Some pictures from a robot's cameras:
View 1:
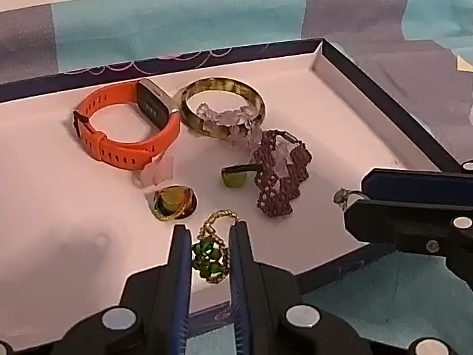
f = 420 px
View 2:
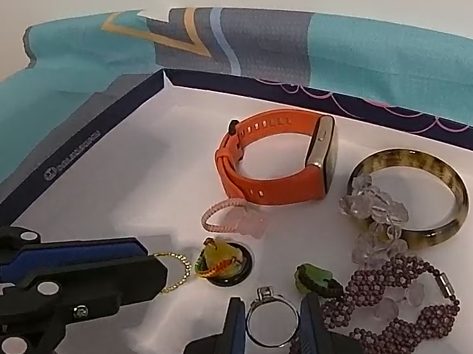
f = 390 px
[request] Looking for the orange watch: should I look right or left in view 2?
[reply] right
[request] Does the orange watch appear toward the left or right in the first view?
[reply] left
